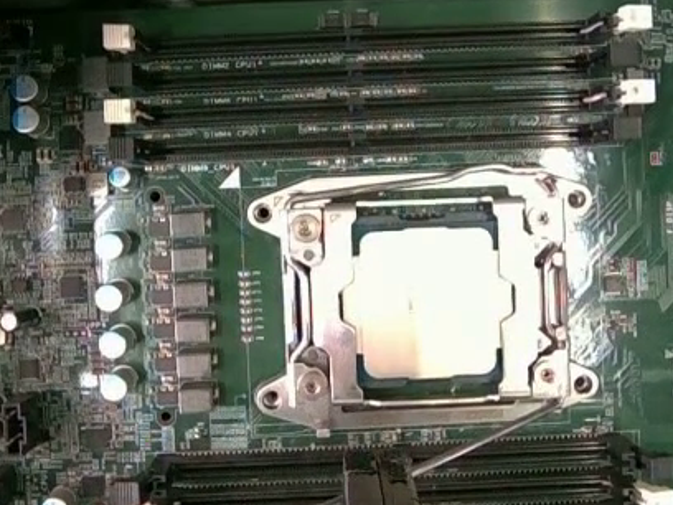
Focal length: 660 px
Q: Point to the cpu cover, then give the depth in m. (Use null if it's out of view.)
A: 416,297, 0.190 metres
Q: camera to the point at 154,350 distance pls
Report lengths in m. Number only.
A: 0.197
